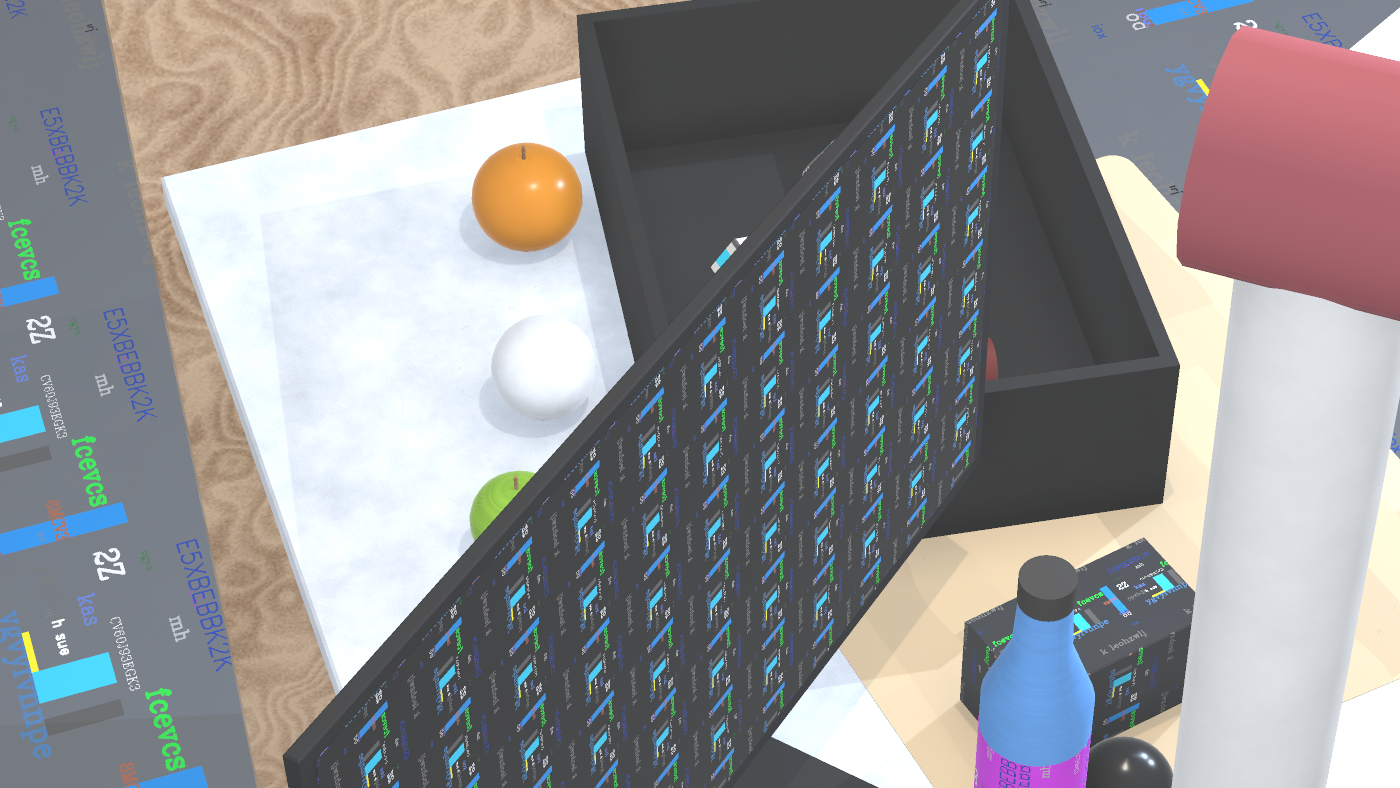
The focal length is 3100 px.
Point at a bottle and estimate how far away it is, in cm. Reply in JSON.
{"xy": [1037, 690], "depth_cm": 160.0}
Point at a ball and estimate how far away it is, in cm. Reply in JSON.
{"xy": [543, 367], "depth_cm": 193.0}
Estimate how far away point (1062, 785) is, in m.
1.646
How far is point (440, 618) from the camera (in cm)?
127.8
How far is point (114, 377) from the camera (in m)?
3.276
